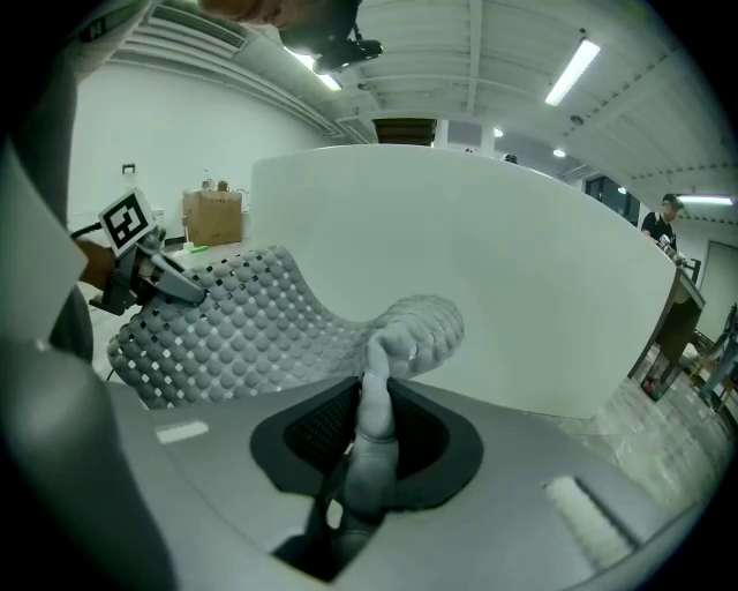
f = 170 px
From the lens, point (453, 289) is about 33 centimetres away.
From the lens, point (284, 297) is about 32 centimetres away.
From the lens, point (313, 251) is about 43 centimetres away.
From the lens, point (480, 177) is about 24 centimetres away.
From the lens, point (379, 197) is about 32 centimetres away.
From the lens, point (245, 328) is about 25 centimetres away.
